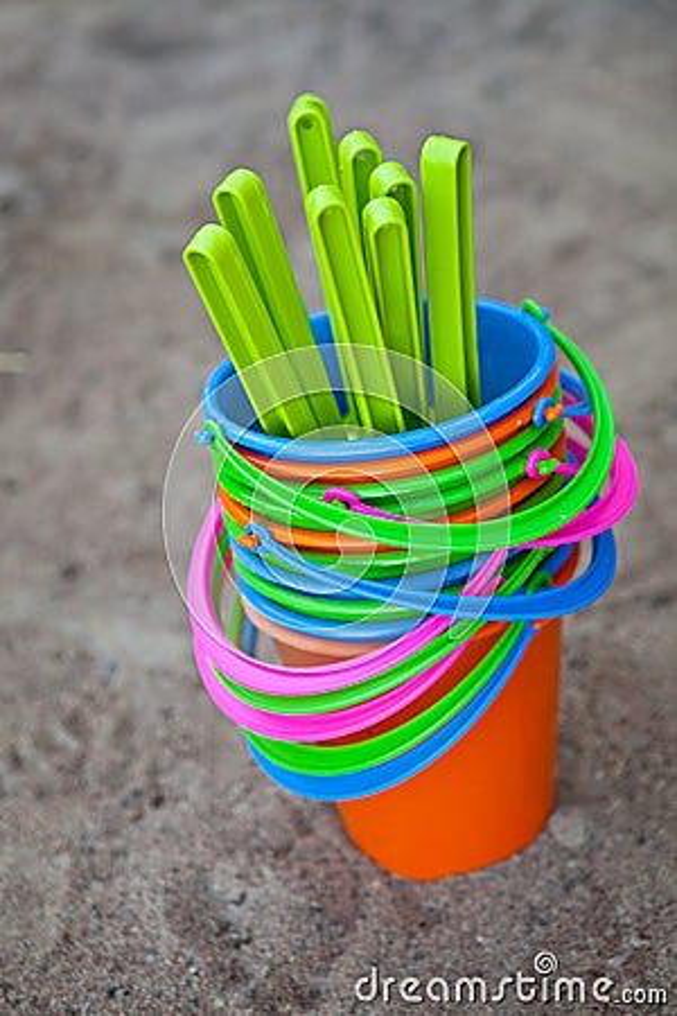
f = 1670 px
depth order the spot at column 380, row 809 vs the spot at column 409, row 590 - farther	the spot at column 380, row 809
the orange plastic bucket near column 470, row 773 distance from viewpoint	0.716 m
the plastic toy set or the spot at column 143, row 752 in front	the plastic toy set
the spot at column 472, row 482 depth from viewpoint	0.634 m
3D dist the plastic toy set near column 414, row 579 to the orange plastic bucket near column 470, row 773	0.116 m
